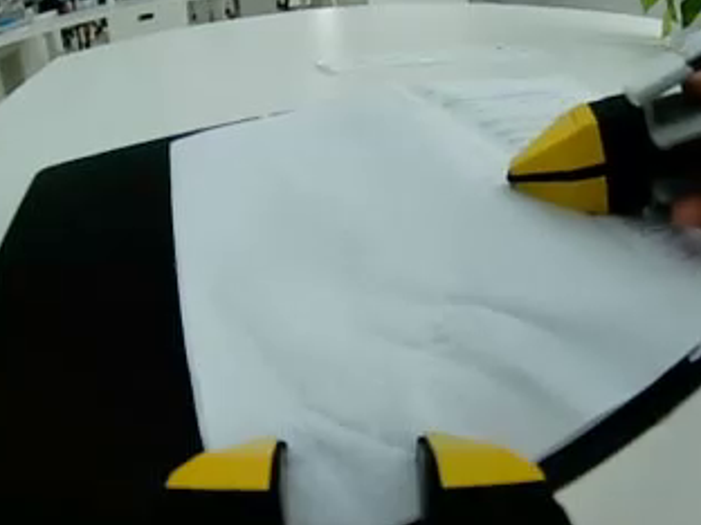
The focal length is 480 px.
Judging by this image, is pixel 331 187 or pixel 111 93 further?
pixel 111 93

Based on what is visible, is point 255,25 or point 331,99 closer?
point 331,99

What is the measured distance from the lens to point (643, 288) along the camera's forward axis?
161mm

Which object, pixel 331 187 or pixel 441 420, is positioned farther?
pixel 331 187

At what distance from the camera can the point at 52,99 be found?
1.606 ft

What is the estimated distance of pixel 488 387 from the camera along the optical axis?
5.42 inches

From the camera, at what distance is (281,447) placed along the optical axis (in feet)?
0.386

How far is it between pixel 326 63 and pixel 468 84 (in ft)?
0.618

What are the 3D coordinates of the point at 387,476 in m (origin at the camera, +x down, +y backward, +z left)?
(0.058, -0.117, -0.010)

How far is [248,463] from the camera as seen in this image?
0.099 meters

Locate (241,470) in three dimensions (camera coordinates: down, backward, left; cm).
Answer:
(4.7, -9.7, 2.4)

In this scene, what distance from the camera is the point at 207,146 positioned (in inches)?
12.04

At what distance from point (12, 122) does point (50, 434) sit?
1.564ft

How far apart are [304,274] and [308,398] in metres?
0.061

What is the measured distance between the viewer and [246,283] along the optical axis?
0.612 ft

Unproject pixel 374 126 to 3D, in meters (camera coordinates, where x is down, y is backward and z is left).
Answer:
(-0.090, -0.303, -0.016)

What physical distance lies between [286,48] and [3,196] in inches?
16.55

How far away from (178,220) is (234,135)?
0.354 ft

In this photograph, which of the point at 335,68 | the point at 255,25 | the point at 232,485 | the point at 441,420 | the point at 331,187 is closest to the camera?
the point at 232,485

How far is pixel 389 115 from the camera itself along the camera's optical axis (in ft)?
1.038

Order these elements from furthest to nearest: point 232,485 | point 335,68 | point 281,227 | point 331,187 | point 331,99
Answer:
1. point 335,68
2. point 331,99
3. point 331,187
4. point 281,227
5. point 232,485

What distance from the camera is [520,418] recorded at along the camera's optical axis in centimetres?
12.7

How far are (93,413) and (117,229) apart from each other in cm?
12.0
